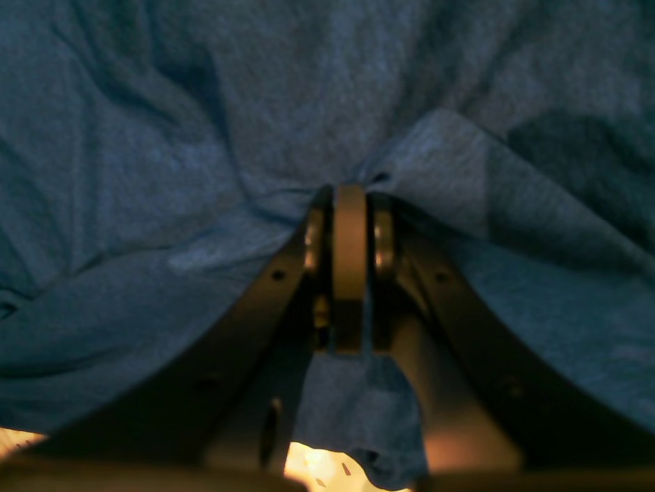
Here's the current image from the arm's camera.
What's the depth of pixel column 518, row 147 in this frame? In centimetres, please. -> 11.1 centimetres.
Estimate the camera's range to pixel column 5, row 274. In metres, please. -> Roughly 0.265 metres.
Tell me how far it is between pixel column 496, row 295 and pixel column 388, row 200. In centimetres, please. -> Around 5.1 centimetres.
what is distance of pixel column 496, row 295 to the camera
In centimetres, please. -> I'd estimate 12.2 centimetres.
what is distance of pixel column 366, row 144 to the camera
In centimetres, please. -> Roughly 12.6 centimetres from the viewpoint.
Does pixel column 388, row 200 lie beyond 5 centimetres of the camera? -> Yes.
